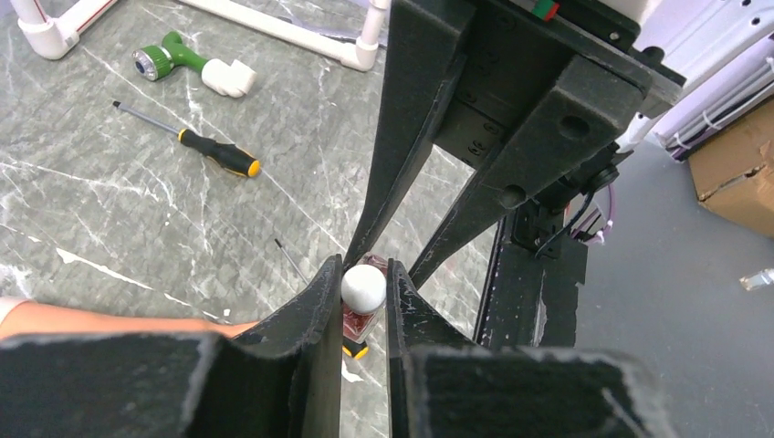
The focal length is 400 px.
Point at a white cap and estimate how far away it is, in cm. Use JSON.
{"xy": [363, 282], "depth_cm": 12.5}
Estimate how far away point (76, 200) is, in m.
0.41
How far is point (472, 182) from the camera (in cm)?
14.0
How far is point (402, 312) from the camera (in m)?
0.09
